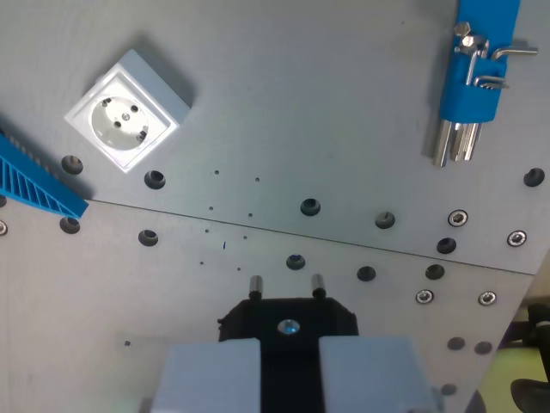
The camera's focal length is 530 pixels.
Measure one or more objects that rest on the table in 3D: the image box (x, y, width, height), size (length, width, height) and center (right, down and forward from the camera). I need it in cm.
1. white power socket: [64, 50, 126, 122], [6.2, 5.9, 5.1], [-10.8, -7.3, 40.3] cm

